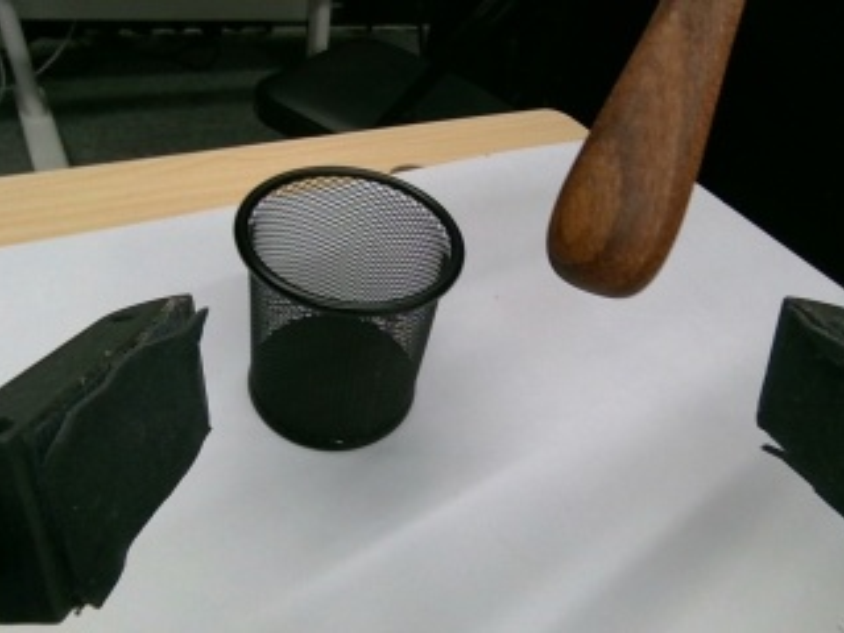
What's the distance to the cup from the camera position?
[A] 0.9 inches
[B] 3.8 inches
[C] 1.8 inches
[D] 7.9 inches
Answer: D
